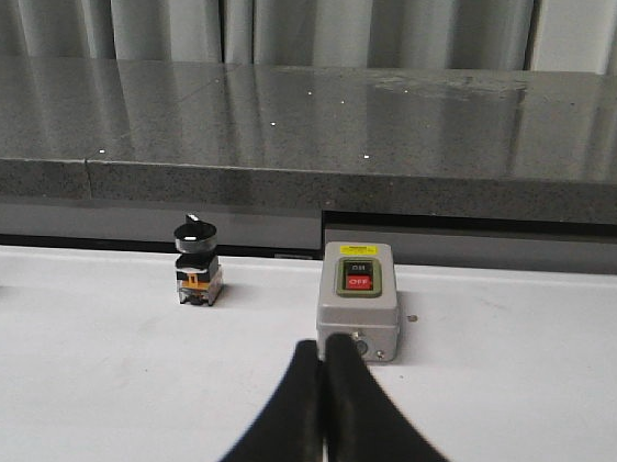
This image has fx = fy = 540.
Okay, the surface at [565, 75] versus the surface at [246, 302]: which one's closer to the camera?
The surface at [246, 302]
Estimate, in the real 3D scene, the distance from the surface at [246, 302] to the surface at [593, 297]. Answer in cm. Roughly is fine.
~31 cm
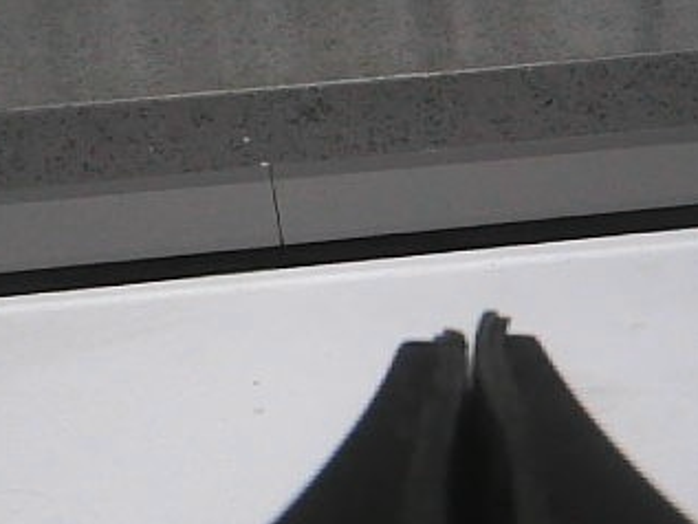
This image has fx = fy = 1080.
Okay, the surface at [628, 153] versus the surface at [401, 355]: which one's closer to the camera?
The surface at [401, 355]
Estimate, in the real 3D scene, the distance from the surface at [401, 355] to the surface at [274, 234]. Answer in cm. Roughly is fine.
~44 cm
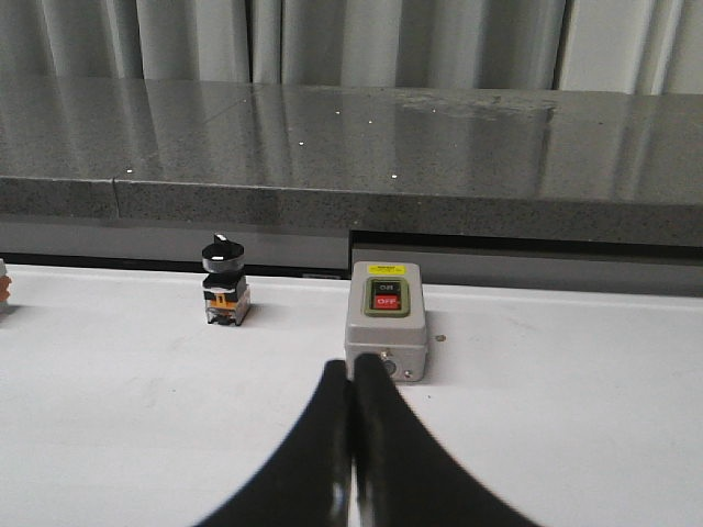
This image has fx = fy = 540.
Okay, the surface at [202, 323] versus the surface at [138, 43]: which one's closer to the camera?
The surface at [202, 323]
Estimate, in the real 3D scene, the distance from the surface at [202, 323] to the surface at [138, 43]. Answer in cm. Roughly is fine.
~85 cm
